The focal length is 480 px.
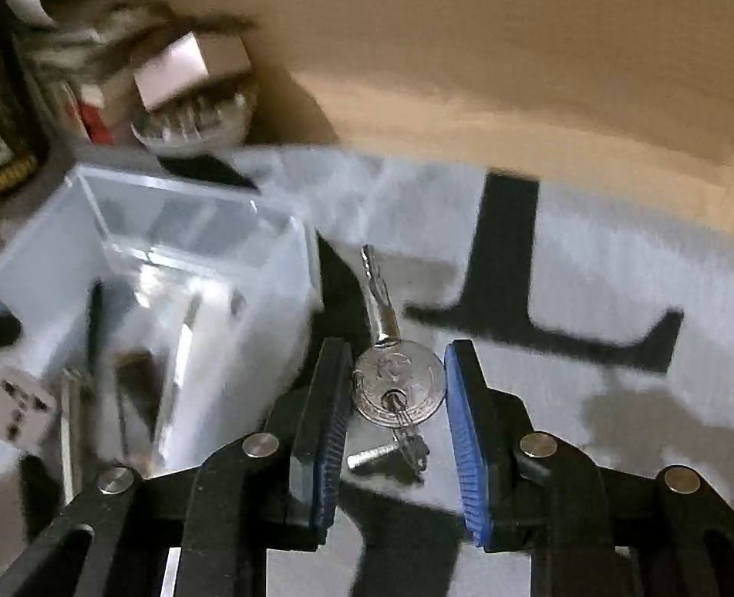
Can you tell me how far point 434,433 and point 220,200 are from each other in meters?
0.159

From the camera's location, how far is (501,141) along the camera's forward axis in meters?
0.363

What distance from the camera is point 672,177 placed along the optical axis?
0.328 metres

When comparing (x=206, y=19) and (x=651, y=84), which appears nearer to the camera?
(x=651, y=84)

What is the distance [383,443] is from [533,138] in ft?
0.875

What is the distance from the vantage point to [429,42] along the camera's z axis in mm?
319

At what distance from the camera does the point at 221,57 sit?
0.328 metres

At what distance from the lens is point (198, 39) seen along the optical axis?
30.1cm

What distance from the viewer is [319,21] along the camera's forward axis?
0.328 metres

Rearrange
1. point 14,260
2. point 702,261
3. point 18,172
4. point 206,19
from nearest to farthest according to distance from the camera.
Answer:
point 14,260, point 702,261, point 18,172, point 206,19

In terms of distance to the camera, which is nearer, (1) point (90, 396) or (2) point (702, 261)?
(1) point (90, 396)

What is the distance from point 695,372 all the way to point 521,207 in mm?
167

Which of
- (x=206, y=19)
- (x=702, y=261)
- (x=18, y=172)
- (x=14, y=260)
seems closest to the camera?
(x=14, y=260)

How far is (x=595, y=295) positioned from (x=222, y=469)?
0.263m

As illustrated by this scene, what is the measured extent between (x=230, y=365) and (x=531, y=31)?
0.969ft

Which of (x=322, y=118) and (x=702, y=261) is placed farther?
(x=322, y=118)

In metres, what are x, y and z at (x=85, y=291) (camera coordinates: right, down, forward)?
(-0.189, 0.000, 0.280)

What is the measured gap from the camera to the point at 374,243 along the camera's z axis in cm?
30.9

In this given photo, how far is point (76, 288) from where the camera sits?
0.888ft

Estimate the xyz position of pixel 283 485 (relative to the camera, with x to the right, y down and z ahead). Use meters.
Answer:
(-0.015, 0.034, 0.080)

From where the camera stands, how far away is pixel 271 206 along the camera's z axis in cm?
22.3

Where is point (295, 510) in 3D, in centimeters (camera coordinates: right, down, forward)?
(-1.2, 3.6, 7.3)

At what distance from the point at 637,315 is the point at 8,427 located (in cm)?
36.8
